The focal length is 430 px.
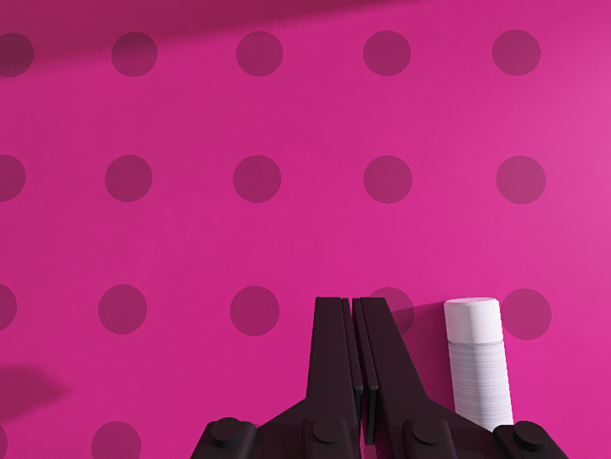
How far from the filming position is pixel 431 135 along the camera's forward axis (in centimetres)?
16.2

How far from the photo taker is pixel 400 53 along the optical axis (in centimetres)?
16.6

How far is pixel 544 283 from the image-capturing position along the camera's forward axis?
0.156 metres

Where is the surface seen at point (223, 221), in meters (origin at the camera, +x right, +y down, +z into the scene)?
(-0.031, -0.003, 0.162)

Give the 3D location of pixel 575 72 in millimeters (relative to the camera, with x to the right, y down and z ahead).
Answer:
(102, -59, 163)

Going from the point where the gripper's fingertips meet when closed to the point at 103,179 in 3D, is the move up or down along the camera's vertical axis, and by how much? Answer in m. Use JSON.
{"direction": "up", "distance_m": 0.042}

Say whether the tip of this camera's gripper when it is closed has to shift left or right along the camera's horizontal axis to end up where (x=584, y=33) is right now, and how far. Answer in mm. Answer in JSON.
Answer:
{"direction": "right", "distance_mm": 95}

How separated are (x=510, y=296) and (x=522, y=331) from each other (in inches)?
0.51

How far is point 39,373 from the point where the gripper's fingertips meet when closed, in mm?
123

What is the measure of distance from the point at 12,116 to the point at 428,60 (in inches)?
6.39

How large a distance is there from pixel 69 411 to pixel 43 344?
2.6 cm

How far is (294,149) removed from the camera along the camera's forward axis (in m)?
0.163

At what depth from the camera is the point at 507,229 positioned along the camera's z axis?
6.24 inches

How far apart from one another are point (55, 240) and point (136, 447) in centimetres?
8.2

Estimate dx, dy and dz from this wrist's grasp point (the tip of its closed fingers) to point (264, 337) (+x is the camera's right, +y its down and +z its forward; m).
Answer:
(-0.026, 0.016, 0.047)

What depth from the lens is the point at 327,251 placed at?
160 mm

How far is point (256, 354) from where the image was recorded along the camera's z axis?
157mm

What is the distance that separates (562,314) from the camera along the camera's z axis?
155mm

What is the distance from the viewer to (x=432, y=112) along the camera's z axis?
0.163 metres

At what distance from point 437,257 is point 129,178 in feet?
0.392

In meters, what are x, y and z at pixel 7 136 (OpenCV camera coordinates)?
(-0.116, -0.036, 0.167)

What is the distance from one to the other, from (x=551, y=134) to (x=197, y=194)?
0.135m
